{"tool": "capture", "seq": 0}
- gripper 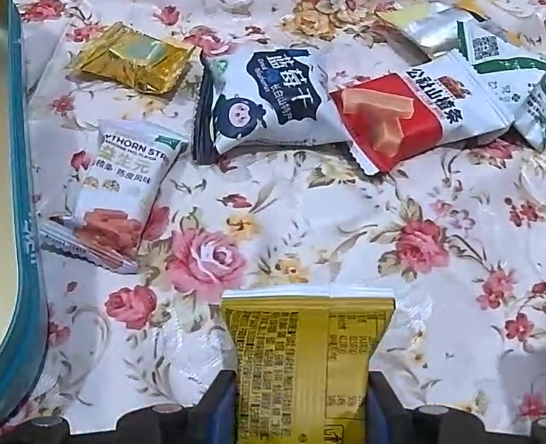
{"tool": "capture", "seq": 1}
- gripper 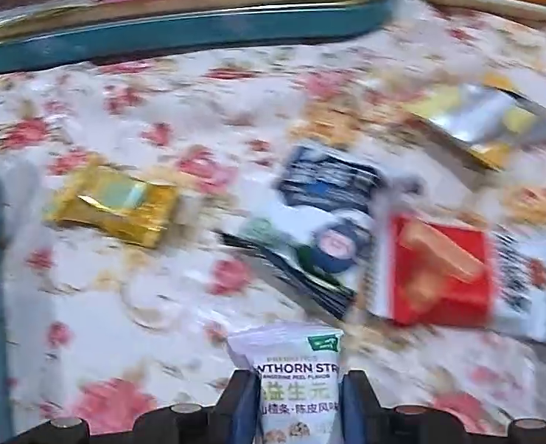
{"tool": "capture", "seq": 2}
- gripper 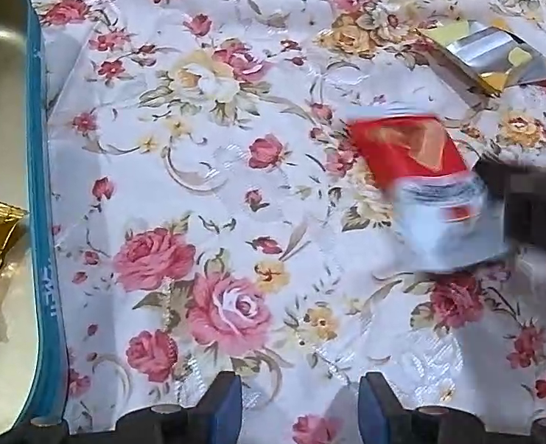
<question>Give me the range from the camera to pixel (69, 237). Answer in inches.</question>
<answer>7.3 in</answer>
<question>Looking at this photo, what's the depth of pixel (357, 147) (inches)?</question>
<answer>8.7 in</answer>
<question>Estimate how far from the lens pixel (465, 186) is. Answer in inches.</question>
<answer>7.8 in</answer>
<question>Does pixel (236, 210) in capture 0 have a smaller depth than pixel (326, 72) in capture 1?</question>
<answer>Yes</answer>
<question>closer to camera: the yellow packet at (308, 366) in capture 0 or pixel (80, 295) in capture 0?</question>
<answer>The yellow packet at (308, 366) in capture 0</answer>
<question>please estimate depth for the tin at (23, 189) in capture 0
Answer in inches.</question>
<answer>6.3 in</answer>
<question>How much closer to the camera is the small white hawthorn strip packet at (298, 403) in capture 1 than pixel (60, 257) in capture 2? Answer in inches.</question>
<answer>1.7 in</answer>
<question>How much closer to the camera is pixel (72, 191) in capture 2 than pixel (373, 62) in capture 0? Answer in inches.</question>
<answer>2.6 in</answer>
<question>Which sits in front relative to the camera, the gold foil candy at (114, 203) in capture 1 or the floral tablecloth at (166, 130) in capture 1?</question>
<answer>The gold foil candy</answer>
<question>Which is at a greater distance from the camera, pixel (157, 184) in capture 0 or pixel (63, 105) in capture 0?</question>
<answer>Pixel (63, 105) in capture 0</answer>
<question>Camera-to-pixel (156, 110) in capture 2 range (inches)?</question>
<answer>8.6 in</answer>
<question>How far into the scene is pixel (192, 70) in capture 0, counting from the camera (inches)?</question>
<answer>9.5 in</answer>
